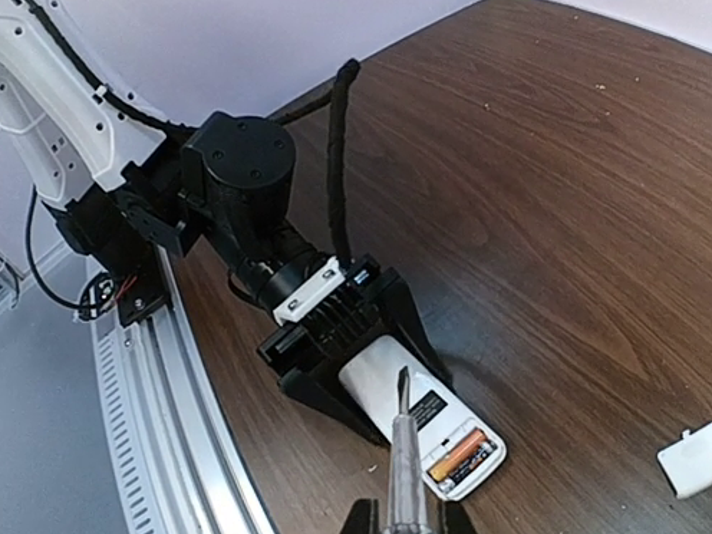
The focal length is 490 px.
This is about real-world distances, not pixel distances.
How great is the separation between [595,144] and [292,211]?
330mm

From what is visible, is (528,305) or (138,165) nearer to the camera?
(138,165)

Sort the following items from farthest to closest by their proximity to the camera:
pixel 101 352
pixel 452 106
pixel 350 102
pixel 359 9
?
pixel 359 9, pixel 350 102, pixel 452 106, pixel 101 352

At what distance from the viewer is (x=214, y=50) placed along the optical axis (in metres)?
0.66

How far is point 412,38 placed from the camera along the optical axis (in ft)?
2.39

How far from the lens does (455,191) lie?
464mm

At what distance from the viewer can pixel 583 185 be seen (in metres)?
0.41

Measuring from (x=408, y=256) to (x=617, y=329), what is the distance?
7.59 inches

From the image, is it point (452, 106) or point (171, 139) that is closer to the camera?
point (171, 139)

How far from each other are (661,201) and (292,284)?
1.049 feet

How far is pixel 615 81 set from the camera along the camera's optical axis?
19.35 inches

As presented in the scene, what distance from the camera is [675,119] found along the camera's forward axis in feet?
1.38

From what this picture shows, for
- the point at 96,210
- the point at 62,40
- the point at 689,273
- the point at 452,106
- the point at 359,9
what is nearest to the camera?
the point at 62,40

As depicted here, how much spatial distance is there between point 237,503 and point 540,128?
461 millimetres

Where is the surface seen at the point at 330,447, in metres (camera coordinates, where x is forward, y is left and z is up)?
(0.342, 0.020, -0.132)

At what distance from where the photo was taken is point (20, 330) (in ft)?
1.98

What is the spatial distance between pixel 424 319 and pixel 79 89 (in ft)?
1.02

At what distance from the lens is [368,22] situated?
74.8 centimetres

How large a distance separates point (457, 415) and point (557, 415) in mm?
68

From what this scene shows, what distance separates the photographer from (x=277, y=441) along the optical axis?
36.0 cm

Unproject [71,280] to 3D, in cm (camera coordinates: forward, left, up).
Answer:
(62.9, 41.6, -2.0)

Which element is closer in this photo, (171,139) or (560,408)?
(560,408)

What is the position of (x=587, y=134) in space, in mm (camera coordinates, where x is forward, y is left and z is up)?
(450, -237, 138)
